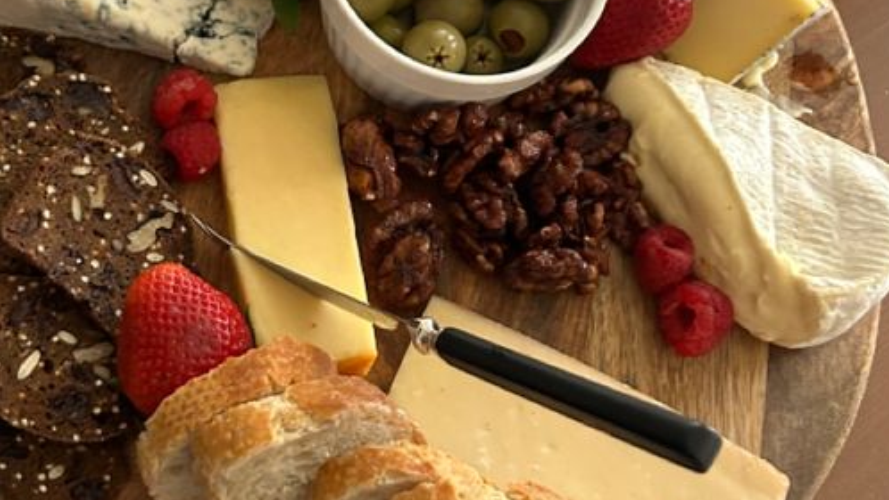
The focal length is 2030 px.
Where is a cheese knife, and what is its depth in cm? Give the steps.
Pixel: (518, 372)
Edge pixels: (191, 222), (716, 458)
Apparent size = sqrt((716 - 191)^2 + (458 - 222)^2) = 576 px
Physical size: about 17.1 cm
Depth = focal length * physical size / apparent size = 2030 * 17.1 / 576 = 60.3 cm
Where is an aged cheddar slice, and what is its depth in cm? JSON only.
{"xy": [606, 479], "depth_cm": 65.5}
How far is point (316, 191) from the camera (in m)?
0.67
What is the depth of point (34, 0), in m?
0.67
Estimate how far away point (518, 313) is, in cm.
68.3
